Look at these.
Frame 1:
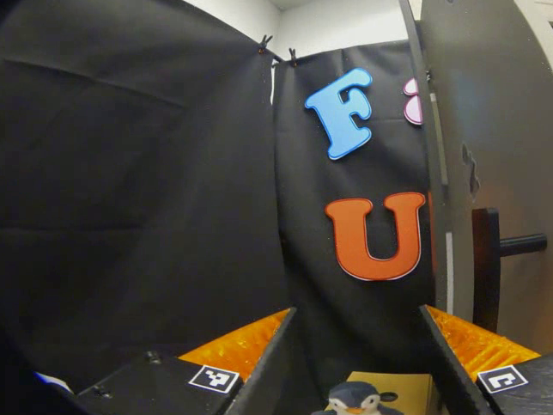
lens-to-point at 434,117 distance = 27.6cm
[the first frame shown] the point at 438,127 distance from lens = 27.7cm
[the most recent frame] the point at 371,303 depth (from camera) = 82.8cm
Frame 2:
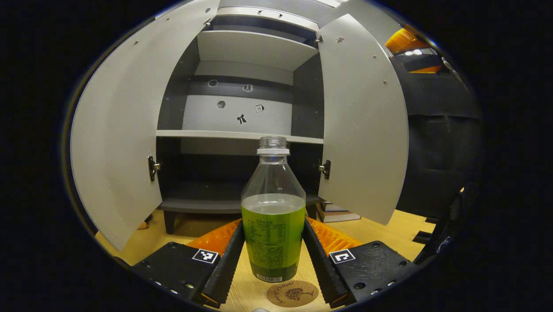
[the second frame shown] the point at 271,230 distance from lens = 9.6cm
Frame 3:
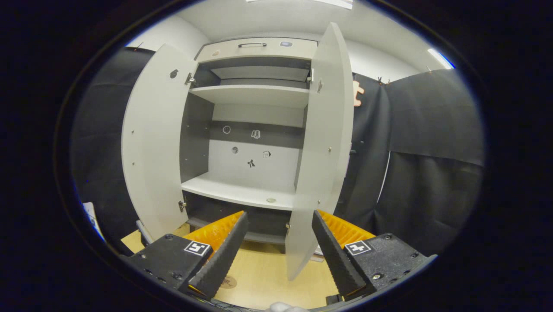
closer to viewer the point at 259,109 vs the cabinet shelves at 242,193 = The cabinet shelves at 242,193
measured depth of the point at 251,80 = 63.5cm
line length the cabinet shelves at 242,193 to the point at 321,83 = 53.4cm
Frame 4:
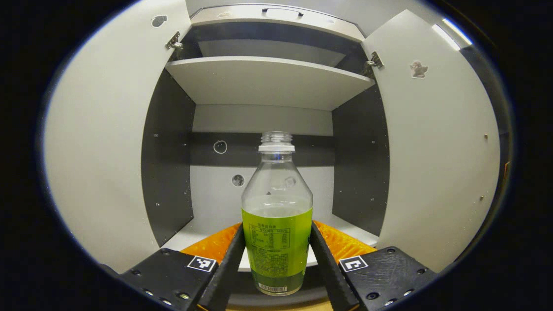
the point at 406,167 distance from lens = 21.3cm
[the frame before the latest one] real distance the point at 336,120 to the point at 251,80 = 65.2cm
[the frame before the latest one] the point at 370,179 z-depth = 91.0cm
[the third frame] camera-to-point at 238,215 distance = 13.5cm
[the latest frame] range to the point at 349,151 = 42.1cm
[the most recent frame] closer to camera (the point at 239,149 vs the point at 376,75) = The point at 376,75
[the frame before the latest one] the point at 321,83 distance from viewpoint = 27.7cm
